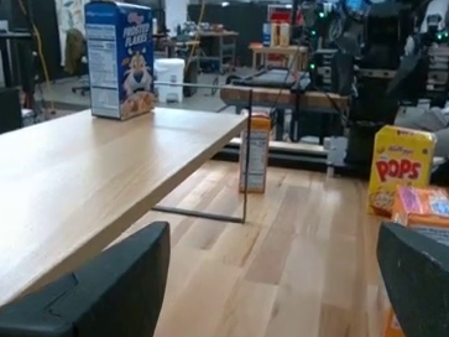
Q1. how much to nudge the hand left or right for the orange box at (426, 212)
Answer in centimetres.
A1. 13cm right.

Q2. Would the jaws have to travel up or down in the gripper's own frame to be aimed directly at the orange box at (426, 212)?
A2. Down.

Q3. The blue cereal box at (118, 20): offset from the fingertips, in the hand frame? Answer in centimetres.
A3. 14cm left, 6cm up and 35cm forward.

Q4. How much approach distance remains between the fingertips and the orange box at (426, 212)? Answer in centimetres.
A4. 18cm.

